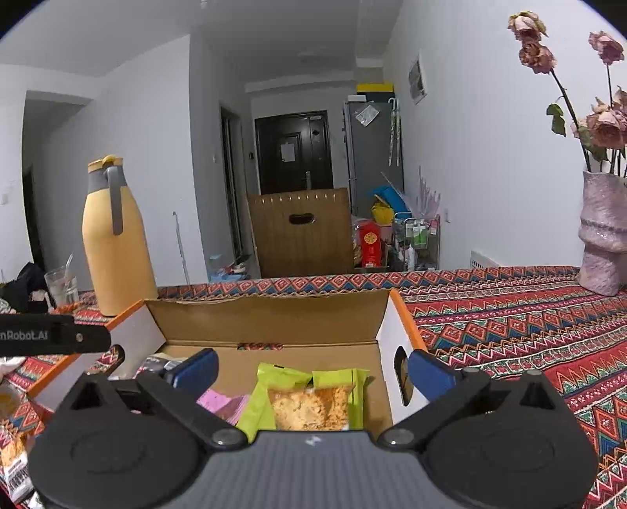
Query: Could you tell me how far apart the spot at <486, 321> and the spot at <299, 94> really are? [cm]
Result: about 475.3 centimetres
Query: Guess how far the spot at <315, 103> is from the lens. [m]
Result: about 4.014 metres
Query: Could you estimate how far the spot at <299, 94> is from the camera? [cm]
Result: about 395.1 centimetres
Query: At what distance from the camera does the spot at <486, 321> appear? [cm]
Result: about 35.7 centimetres
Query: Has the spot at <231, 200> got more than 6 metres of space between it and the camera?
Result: no
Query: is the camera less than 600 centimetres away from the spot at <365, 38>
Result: yes
